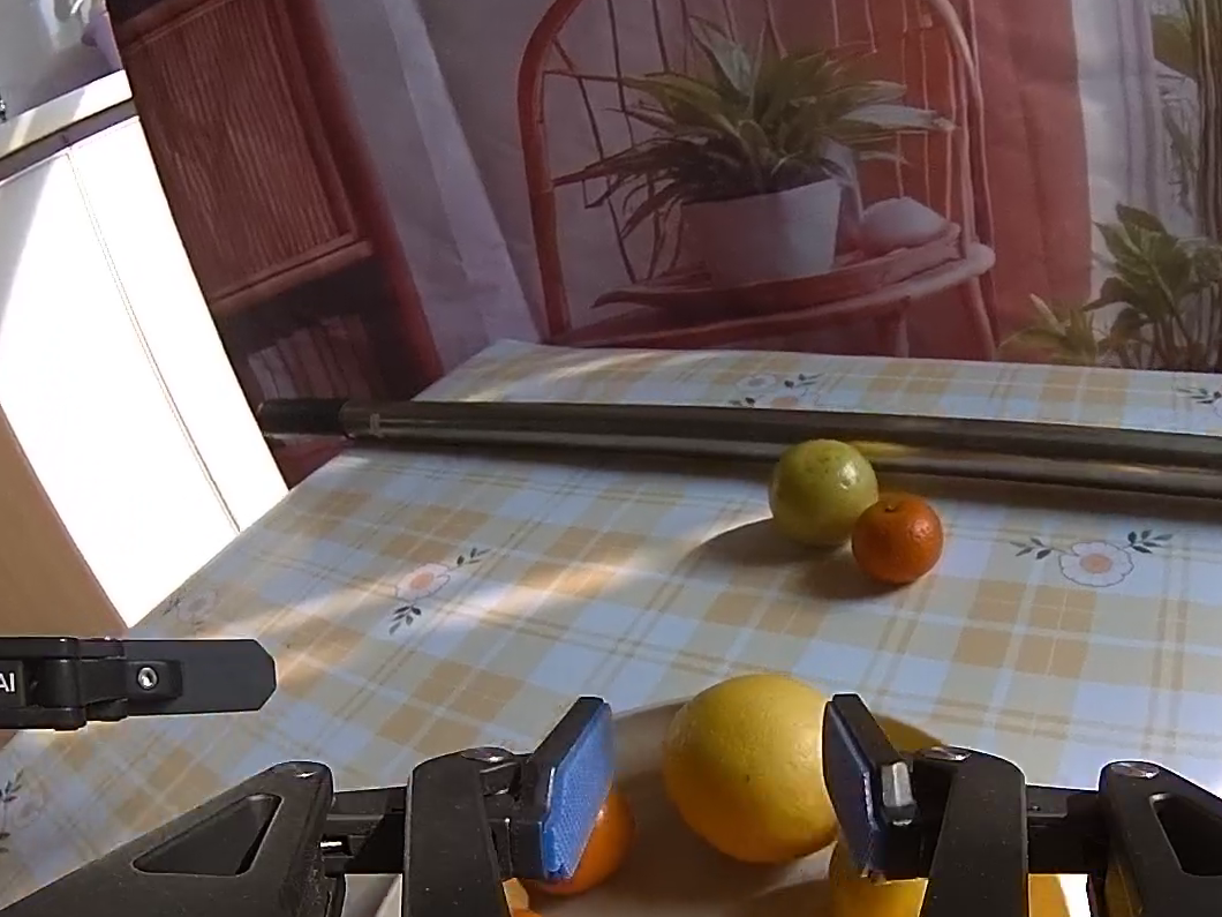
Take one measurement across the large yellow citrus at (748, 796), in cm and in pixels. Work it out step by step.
Real span ~ 5.3 cm
Edge pixels: (741, 676), (753, 862)
Span in pixels = sqrt((753 - 741)**2 + (862 - 676)**2) = 186 px
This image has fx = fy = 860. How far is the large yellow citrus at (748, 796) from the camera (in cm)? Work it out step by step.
Distance from the camera = focal length * real span / span in pixels = 860 * 5.3 / 186 = 24.5 cm
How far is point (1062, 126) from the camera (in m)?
0.718
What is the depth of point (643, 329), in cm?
77.9
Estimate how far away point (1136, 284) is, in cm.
81.0
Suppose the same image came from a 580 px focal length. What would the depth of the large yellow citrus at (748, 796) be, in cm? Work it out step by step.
Distance from the camera = focal length * real span / span in pixels = 580 * 5.3 / 186 = 16.5 cm
